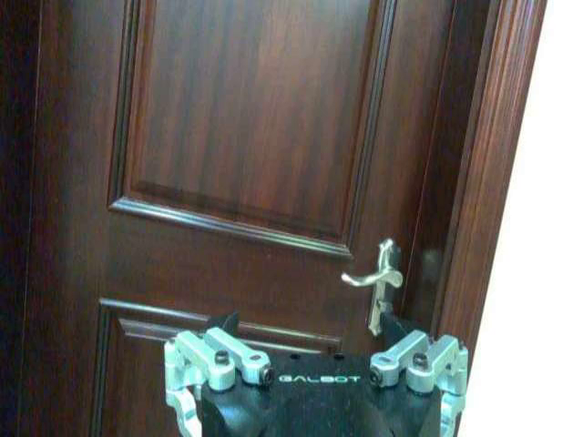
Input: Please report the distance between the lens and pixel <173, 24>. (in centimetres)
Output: 49.8 centimetres.
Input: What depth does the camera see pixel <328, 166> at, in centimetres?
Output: About 55.7 centimetres.
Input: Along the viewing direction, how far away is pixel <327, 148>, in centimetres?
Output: Close to 55.4 centimetres.
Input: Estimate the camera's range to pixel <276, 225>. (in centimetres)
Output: Pixel <276, 225> sits about 55.6 centimetres away.
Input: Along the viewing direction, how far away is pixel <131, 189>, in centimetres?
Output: Roughly 52.0 centimetres from the viewpoint.
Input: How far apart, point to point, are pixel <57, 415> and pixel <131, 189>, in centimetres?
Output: It's about 35.3 centimetres.
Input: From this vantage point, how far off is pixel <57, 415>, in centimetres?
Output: Roughly 55.1 centimetres.
